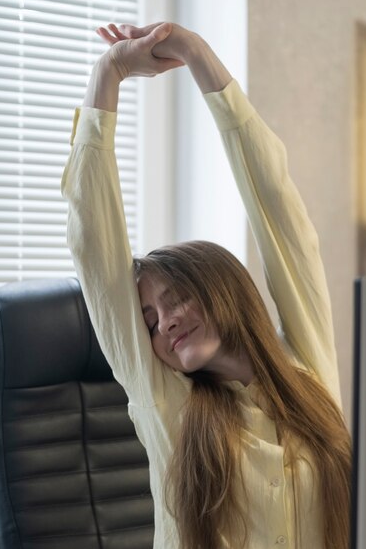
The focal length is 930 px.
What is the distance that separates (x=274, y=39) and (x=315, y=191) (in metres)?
0.38

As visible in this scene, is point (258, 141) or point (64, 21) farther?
point (64, 21)

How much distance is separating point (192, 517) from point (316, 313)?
41cm

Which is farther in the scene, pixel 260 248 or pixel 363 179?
pixel 363 179

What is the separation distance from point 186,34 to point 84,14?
89cm

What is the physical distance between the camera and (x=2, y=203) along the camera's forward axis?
2.18m

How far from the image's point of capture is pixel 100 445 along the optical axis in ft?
5.72

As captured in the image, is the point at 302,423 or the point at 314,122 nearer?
the point at 302,423

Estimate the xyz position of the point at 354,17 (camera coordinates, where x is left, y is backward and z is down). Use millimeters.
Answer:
(-435, -2376, -652)

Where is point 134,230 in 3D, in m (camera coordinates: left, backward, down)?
(0.12, -2.41, -0.11)

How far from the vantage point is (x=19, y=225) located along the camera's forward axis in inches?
86.8

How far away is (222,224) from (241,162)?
2.44ft

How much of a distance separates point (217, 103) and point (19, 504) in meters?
0.76

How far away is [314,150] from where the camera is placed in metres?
2.29

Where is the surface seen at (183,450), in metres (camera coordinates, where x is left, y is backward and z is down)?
(0.00, -1.33, 0.25)

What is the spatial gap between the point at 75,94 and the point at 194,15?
1.19ft

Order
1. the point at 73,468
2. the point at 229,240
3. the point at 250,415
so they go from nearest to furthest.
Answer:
the point at 250,415 < the point at 73,468 < the point at 229,240

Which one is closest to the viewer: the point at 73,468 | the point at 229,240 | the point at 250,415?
the point at 250,415

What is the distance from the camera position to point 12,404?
5.37 ft

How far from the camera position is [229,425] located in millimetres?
1329

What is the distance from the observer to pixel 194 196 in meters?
2.37

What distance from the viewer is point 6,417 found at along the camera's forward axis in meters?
1.63

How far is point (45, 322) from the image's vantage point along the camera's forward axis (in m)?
1.66
